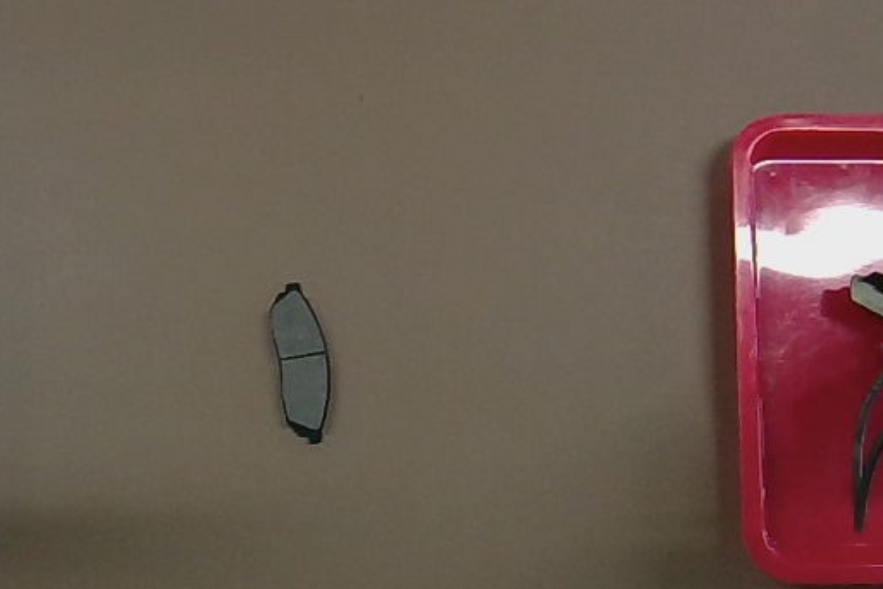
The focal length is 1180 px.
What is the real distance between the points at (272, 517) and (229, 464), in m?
0.049
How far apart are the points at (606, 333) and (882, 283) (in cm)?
19.6
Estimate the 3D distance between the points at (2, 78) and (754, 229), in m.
0.565
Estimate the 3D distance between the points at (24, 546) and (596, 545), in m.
0.409
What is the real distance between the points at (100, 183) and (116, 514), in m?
0.244
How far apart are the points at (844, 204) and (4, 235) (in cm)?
62.2
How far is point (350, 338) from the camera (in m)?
0.861
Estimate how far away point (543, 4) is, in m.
0.889
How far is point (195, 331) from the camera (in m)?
0.856
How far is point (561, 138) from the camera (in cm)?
87.9
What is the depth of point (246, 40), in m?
0.886
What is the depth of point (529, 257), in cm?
87.1
